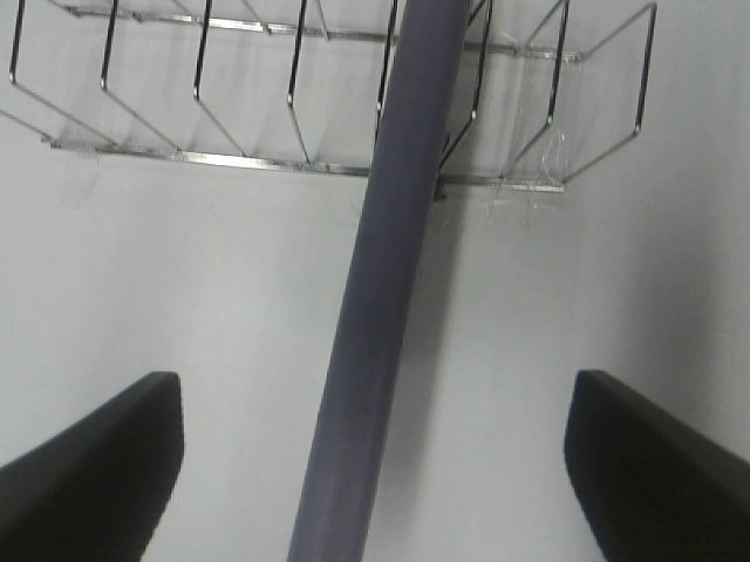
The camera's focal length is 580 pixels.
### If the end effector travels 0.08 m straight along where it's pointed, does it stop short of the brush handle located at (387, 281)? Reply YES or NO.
YES

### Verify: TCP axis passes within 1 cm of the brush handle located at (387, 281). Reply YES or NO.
NO

